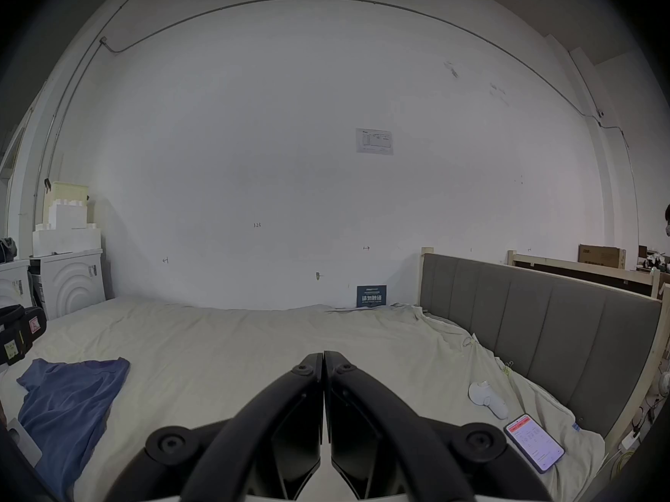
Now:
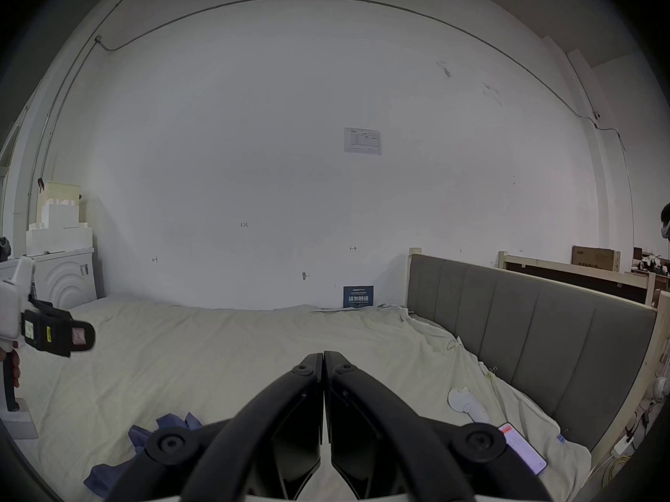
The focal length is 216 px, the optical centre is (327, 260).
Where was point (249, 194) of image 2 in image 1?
[262, 194]
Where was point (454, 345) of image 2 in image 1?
[470, 341]
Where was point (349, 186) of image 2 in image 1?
[362, 187]
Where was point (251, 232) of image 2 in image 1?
[264, 233]
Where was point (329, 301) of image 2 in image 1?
[343, 301]
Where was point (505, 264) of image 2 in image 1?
[515, 263]
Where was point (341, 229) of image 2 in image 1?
[355, 229]
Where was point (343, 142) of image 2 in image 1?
[355, 142]
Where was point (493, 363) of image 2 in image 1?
[509, 358]
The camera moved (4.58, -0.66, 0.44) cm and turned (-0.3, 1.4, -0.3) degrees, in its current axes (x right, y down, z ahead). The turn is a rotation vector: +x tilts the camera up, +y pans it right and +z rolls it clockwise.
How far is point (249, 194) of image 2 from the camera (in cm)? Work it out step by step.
Same point in image 1: (262, 194)
Lens distortion: small
Without the rotation = (262, 194) rotated by (0.3, -1.4, 0.3) degrees = (256, 192)
Shift in x = 256 - 249 = 7 px, too small to triangulate
Estimated depth ≈ 112.0 cm
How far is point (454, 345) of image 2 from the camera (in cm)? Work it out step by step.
Same point in image 1: (470, 341)
Lens distortion: too large to triangulate
Estimated depth ≈ 62.5 cm
